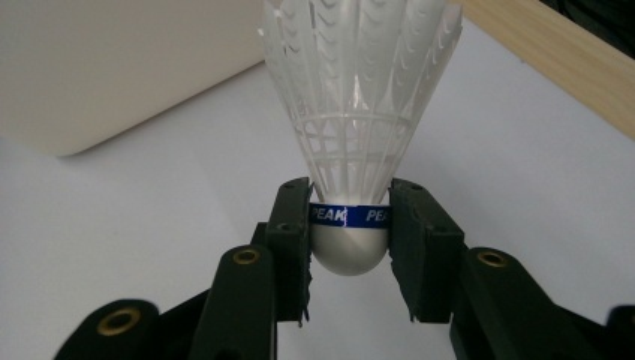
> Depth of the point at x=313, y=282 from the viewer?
8.1 inches.
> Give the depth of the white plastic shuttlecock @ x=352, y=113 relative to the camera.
3.3 inches.
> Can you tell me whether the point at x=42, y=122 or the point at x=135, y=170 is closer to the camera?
The point at x=42, y=122.
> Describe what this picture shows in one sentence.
A dark two-jawed gripper holds a white shuttlecock with a blue band above a pale surface.
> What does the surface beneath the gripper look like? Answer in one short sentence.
It is a plain, pale surface.
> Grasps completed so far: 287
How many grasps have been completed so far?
287 grasps
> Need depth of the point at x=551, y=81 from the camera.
10.1 inches.
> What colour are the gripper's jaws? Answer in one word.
Black
